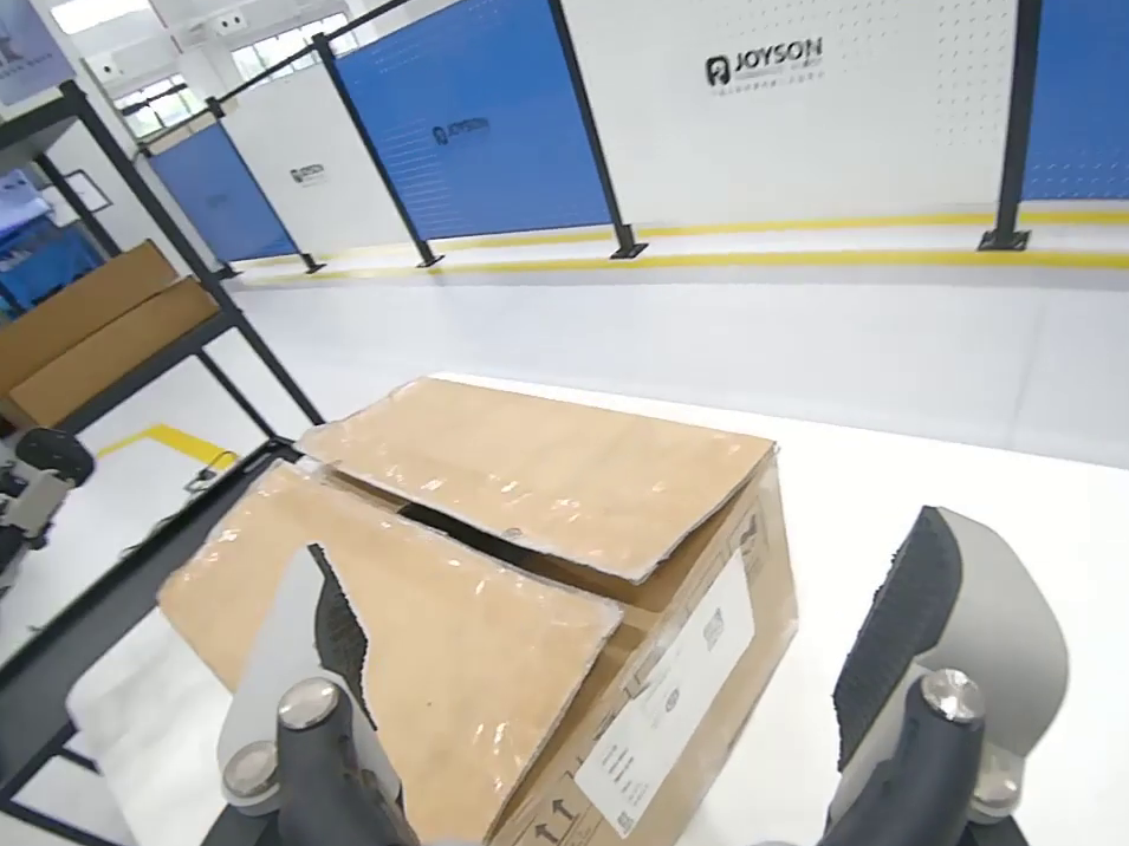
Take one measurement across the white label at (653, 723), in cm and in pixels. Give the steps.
Actual size ≈ 12.5 cm
Endpoints: (599, 809), (745, 579)
Apparent size = sqrt((745 - 599)^2 + (809 - 579)^2) = 272 px
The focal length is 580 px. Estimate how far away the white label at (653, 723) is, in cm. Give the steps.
Depth = focal length * actual size / apparent size = 580 * 12.5 / 272 = 26.7 cm
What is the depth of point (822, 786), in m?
0.320
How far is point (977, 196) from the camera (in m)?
1.857
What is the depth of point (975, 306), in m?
1.663
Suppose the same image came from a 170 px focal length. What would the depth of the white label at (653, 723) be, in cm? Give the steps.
Depth = focal length * actual size / apparent size = 170 * 12.5 / 272 = 7.8 cm
